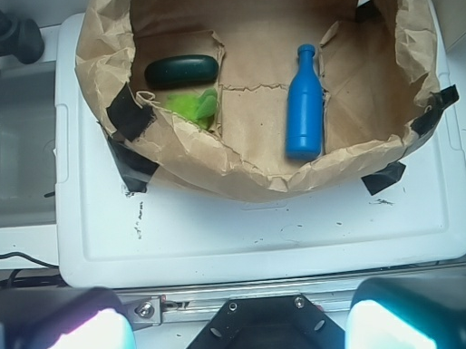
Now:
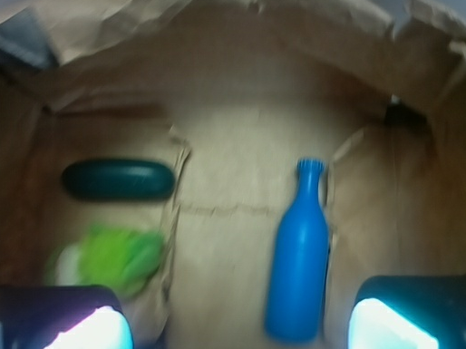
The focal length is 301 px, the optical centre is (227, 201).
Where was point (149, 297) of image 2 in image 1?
[211, 135]
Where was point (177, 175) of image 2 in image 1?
[219, 65]
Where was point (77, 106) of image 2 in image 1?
[148, 29]
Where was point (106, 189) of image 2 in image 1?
[175, 75]
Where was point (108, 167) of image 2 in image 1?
[175, 60]
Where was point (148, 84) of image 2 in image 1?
[194, 10]
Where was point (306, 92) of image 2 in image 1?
[299, 6]
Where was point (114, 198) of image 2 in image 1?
[179, 84]
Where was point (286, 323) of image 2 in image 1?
[300, 142]
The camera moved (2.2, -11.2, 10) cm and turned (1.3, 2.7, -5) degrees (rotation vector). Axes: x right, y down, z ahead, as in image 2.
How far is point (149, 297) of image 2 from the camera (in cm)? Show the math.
Same point in image 1: (211, 135)
Lens distortion: small
Without the rotation = (211, 135) rotated by (-1.3, -2.7, 5) degrees = (202, 140)
Shift in y = 140 - 297 = -157 px
Pixels from centre = 140 - 201 = -61 px
Depth = (focal length * move down - pixels from centre * move ahead) / shift = (301 * (-11.2) - (-61) * 10) / (-157) = (-3371.2 - (-610)) / (-157) = -2761.2 / (-157) = 17.6 cm
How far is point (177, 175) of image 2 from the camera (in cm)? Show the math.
Same point in image 1: (219, 65)
Lens distortion: small
Without the rotation = (219, 65) rotated by (-1.3, -2.7, 5) degrees = (216, 72)
Shift in y = 72 - 175 = -103 px
Pixels from centre = 72 - 201 = -129 px
Depth = (focal length * move down - pixels from centre * move ahead) / shift = (301 * (-11.2) - (-129) * 10) / (-103) = (-3371.2 - (-1290)) / (-103) = -2081.2 / (-103) = 20.2 cm
